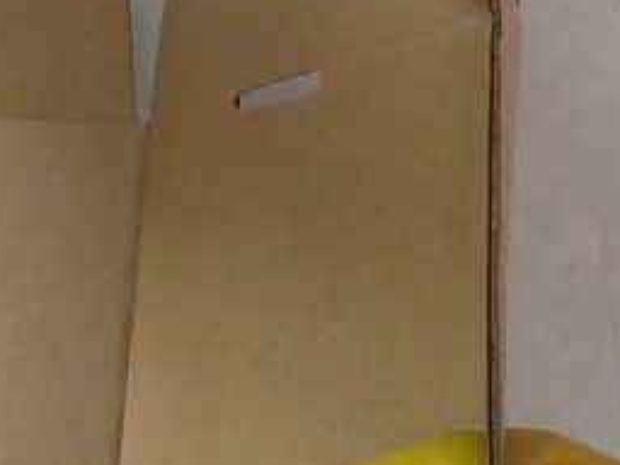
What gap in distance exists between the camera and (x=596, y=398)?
271 millimetres

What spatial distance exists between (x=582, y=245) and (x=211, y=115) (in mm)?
117

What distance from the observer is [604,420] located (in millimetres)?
271

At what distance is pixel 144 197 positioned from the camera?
0.851ft

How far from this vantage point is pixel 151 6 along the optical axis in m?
0.27

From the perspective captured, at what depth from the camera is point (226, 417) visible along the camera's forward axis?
0.687 ft

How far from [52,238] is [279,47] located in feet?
0.32

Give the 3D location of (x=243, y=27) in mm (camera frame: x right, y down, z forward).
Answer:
(-14, -45, 213)

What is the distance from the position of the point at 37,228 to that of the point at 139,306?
1.34 inches

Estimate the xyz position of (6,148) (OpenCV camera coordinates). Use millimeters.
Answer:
(-78, -23, 264)

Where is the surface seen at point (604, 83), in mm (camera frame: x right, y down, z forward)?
(89, -45, 278)

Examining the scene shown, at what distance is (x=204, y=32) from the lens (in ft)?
0.77

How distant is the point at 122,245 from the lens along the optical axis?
0.26 m

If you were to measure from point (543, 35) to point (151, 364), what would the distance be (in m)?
0.14

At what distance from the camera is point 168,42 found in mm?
258

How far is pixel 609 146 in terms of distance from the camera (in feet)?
0.91

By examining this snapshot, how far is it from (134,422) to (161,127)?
0.243ft
